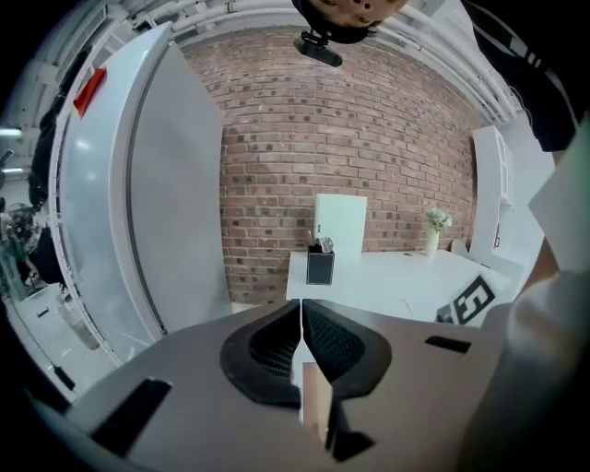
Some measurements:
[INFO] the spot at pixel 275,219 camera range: 28.1 inches.
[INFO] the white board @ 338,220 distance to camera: 23.3 inches.
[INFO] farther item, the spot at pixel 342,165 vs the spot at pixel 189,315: The spot at pixel 342,165.
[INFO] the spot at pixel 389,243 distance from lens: 29.5 inches.
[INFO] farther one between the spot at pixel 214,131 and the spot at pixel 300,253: The spot at pixel 300,253.
